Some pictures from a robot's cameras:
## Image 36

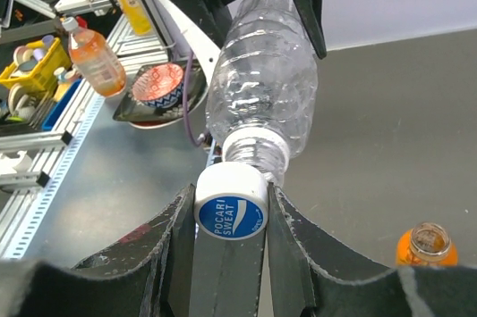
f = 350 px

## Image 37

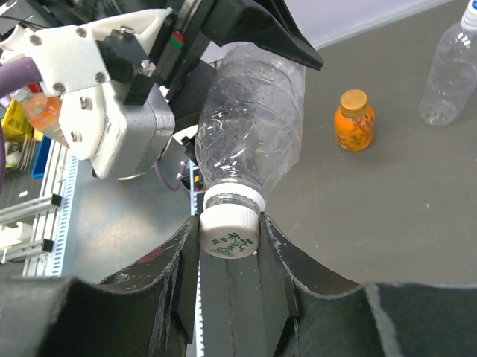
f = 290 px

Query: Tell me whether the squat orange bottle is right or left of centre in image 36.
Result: right
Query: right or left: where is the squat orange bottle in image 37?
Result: right
